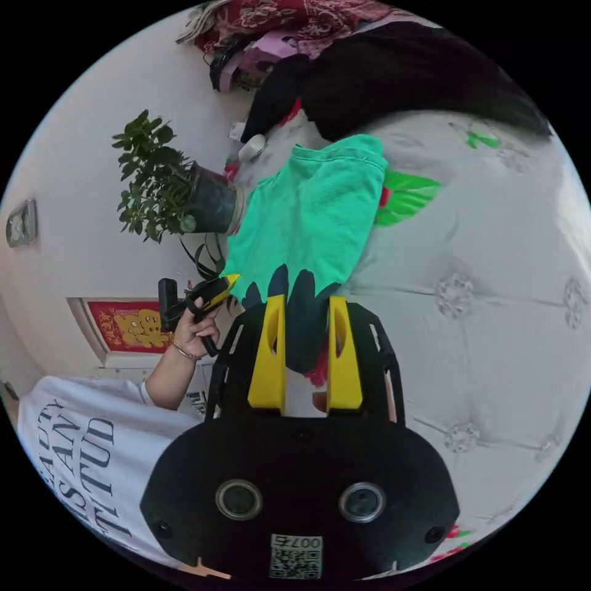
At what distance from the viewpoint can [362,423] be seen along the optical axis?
0.046 m

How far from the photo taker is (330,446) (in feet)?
0.134

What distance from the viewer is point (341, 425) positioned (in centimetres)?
4.6

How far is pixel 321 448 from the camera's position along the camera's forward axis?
0.041m
